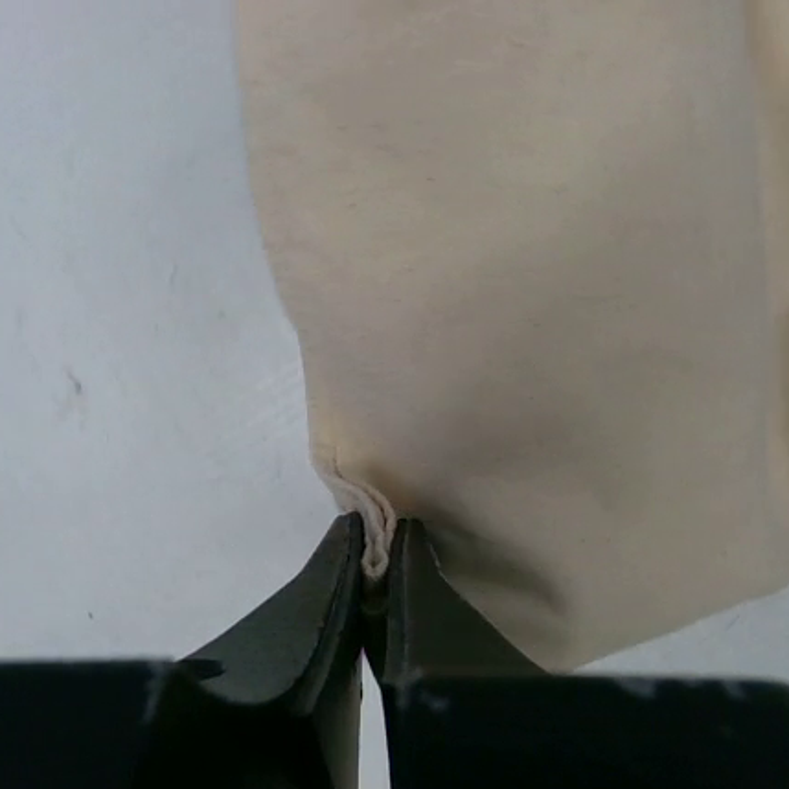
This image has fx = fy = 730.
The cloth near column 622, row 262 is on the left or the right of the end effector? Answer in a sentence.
I'd say right.
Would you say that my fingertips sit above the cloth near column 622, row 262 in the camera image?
No.
